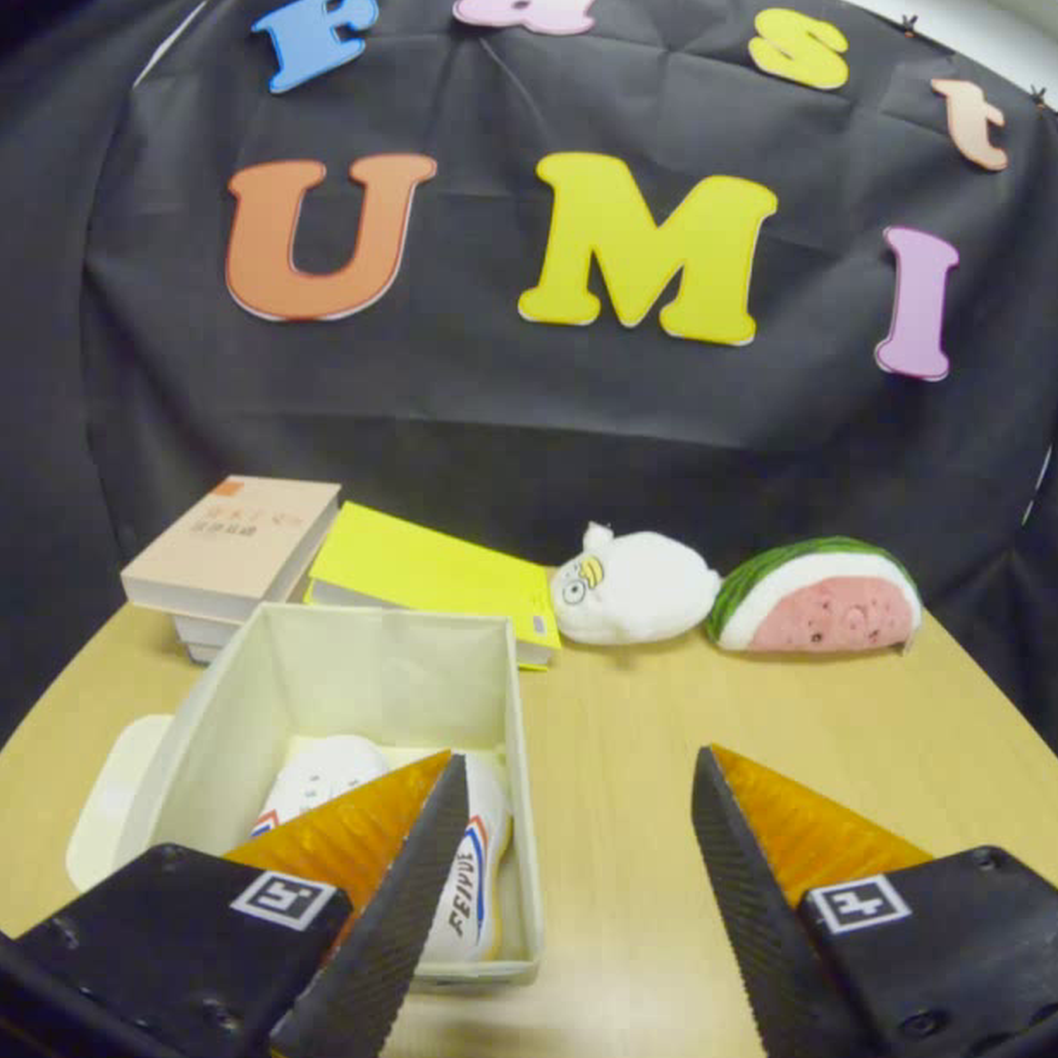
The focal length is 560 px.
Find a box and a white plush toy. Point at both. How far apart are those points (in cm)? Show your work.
Box: at (394, 676), depth ≈ 35.5 cm
White plush toy: at (639, 585), depth ≈ 52.3 cm
Gap in the image plane ≈ 19.0 cm
Depth gap = 52.3 - 35.5 = 16.8 cm
Distance = sqrt(gap in the image plane^2 + depth gap^2) = sqrt(19.0^2 + 16.8^2) = 25.4 cm
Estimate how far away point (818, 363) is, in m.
0.661
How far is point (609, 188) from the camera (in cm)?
55.5
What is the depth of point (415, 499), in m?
0.726
